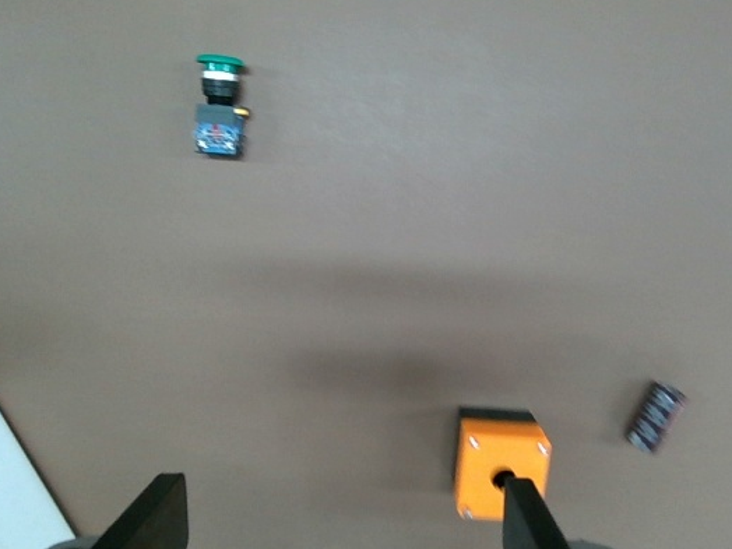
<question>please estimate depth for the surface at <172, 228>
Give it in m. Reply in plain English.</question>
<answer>The surface at <172, 228> appears at a camera distance of 0.499 m.</answer>
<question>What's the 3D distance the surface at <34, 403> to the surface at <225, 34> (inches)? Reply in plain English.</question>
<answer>The Euclidean distance from the surface at <34, 403> to the surface at <225, 34> measures 15.6 in.</answer>
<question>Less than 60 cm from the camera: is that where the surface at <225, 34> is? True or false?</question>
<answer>true</answer>
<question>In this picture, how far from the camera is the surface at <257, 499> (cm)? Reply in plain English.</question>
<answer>From where the picture was taken, the surface at <257, 499> is about 54.3 cm away.</answer>
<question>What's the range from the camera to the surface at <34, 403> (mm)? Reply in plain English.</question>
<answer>The distance between the lens and the surface at <34, 403> is 537 mm.</answer>
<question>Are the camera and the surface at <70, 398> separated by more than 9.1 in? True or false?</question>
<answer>true</answer>
